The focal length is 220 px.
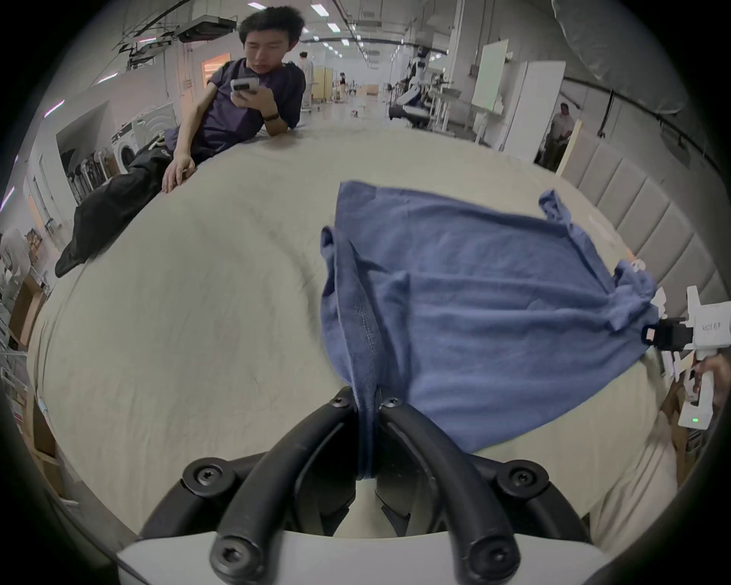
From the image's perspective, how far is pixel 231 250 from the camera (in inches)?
10.13

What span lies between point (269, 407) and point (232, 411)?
0.122 ft

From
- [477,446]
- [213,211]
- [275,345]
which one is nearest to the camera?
[477,446]

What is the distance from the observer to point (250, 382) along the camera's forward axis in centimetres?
16.7

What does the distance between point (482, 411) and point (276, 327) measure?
0.203 m

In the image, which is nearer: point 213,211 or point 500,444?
point 500,444

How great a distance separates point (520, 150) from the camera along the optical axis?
206.9 centimetres

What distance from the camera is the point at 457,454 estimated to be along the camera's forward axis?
5.5 centimetres

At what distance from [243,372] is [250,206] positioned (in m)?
0.279

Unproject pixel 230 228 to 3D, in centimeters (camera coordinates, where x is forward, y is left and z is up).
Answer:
(28.4, 21.0, 10.0)

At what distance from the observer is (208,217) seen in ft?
0.995

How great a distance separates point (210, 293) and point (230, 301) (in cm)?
3.5

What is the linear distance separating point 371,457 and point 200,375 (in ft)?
0.605

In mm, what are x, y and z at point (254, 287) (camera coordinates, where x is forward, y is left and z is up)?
(225, 127, 7)

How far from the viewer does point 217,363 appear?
0.173 meters

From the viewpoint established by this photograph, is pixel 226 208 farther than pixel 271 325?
Yes

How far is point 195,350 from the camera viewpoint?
17.7 cm

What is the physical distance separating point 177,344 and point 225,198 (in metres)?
0.298

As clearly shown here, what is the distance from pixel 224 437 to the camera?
0.136 metres

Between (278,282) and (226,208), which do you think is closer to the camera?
(278,282)

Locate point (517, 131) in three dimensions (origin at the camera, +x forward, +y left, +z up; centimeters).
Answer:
(206.0, -222.5, 237.1)

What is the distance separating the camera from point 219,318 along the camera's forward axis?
0.200m

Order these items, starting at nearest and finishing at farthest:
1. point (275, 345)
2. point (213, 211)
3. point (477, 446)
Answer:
point (477, 446) → point (275, 345) → point (213, 211)
